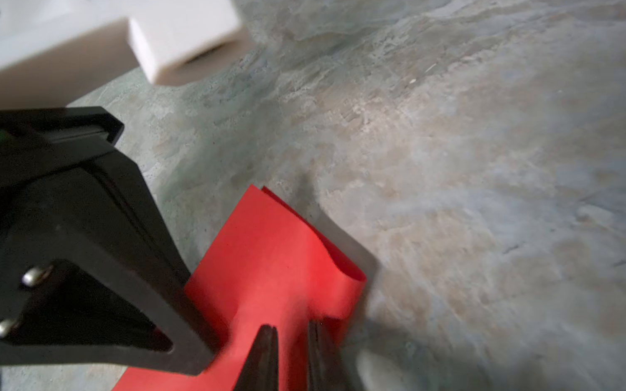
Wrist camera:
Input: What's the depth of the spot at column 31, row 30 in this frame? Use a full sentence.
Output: The spot at column 31, row 30 sits 5.8cm from the camera.
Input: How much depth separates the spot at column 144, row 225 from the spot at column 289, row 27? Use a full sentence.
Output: Seen from the camera, the spot at column 289, row 27 lies further off than the spot at column 144, row 225 by about 8.5cm.
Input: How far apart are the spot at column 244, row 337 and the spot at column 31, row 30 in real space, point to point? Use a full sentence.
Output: The Euclidean distance from the spot at column 244, row 337 to the spot at column 31, row 30 measures 10.4cm.
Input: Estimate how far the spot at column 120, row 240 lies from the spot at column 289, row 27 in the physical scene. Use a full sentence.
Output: The spot at column 289, row 27 and the spot at column 120, row 240 are 16.0cm apart.
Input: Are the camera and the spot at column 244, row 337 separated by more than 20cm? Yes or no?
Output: no
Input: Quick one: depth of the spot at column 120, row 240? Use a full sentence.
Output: From the lens, the spot at column 120, row 240 is about 8.3cm away.
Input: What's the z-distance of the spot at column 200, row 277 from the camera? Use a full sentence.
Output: The z-distance from the camera to the spot at column 200, row 277 is 10.6cm.
